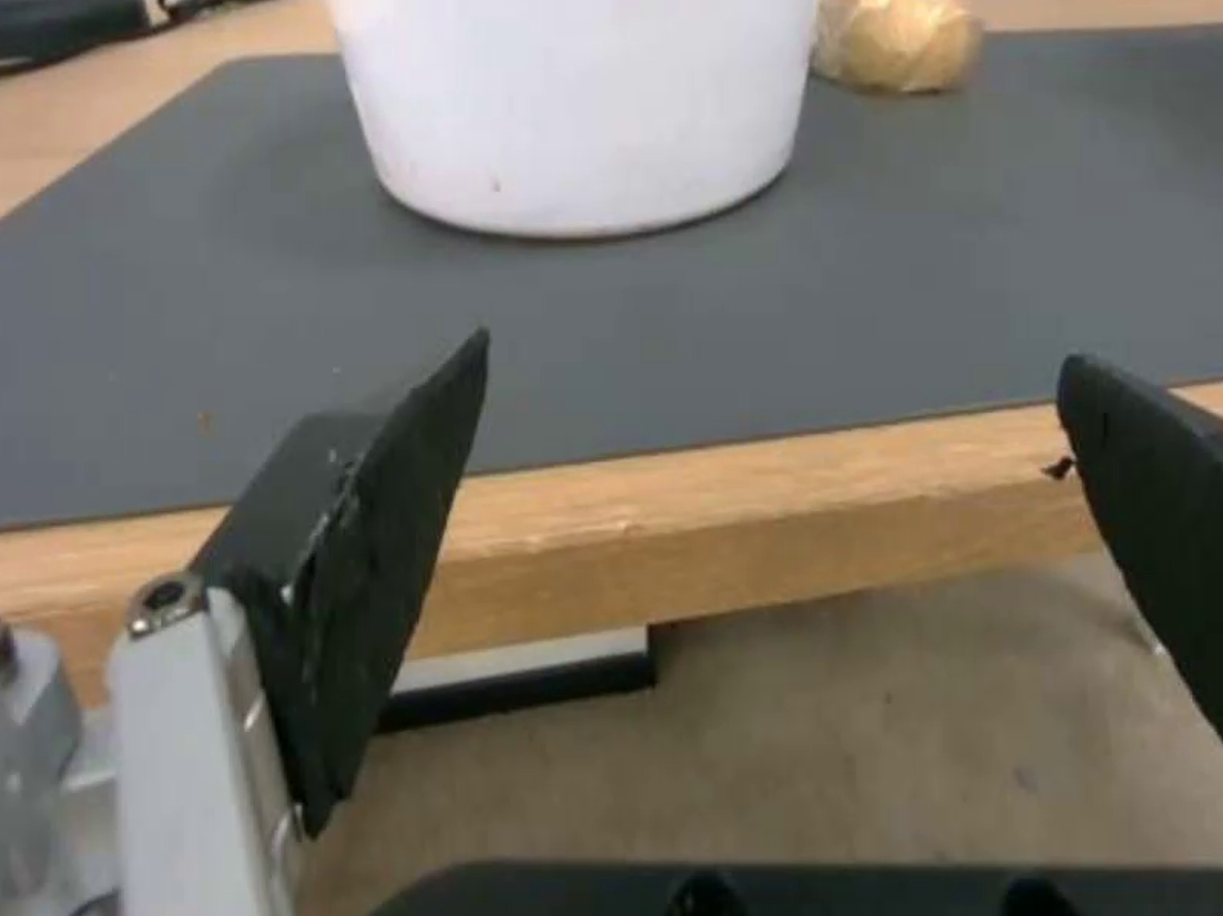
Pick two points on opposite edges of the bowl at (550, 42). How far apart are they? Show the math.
Real size ≈ 18.3 cm
Edges: (335, 30), (808, 57)
Size in the image = √((808 − 335)² + (57 − 30)²) = 474 px
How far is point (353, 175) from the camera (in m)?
0.341
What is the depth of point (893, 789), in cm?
101.3
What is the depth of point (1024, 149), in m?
0.375
